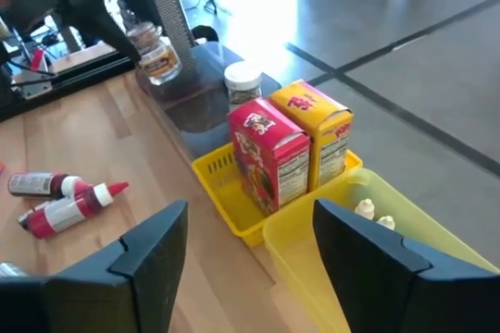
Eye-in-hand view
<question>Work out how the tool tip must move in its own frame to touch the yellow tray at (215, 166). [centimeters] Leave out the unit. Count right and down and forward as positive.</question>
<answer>-2.7, 7.2, 23.5</answer>
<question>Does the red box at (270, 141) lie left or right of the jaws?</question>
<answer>right</answer>
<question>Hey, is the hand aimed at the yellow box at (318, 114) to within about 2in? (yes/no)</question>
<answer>No</answer>
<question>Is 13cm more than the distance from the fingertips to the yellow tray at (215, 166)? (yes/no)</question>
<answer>No</answer>
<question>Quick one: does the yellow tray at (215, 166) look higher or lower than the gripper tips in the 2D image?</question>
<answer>Higher</answer>
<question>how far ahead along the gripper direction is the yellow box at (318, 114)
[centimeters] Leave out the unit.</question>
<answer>16.3</answer>
